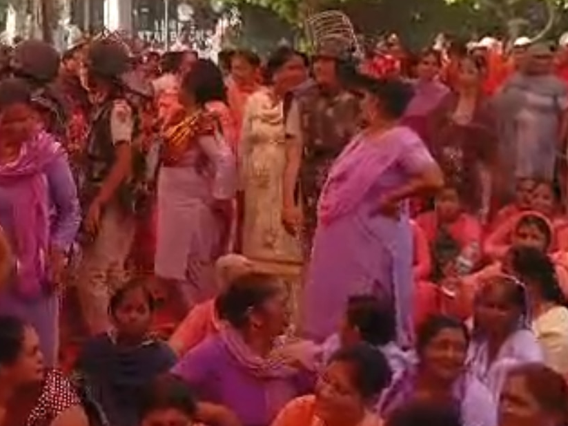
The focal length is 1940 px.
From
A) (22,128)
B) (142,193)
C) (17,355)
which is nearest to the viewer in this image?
(17,355)

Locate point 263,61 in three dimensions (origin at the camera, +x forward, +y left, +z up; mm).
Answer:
(11264, 120, 878)

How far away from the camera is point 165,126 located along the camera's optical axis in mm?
8383

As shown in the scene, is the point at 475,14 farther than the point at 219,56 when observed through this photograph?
Yes

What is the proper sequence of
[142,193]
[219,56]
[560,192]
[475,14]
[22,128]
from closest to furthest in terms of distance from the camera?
[22,128] < [142,193] < [560,192] < [219,56] < [475,14]

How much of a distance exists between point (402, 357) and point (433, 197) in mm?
1565

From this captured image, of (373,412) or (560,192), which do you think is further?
(560,192)

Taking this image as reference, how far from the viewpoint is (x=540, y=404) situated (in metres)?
4.75

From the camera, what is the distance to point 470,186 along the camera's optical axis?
9.61m

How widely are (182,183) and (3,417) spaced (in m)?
3.49

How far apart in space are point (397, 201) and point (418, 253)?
0.84 metres

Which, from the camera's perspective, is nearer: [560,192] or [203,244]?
[203,244]

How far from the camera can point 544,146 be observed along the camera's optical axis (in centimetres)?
1072

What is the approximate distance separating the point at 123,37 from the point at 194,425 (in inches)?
505

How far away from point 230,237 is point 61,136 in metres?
1.56

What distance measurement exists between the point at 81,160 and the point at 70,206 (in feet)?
5.03

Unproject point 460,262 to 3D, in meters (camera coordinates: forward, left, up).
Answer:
(7.77, -0.71, -0.20)

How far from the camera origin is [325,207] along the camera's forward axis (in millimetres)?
6722

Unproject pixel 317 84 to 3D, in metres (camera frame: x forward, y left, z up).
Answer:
(8.77, -0.15, 0.58)

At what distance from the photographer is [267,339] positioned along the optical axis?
5.78 meters

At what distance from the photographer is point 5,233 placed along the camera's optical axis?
6.01 meters

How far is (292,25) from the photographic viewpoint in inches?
1166

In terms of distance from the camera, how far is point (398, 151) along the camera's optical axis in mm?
6451
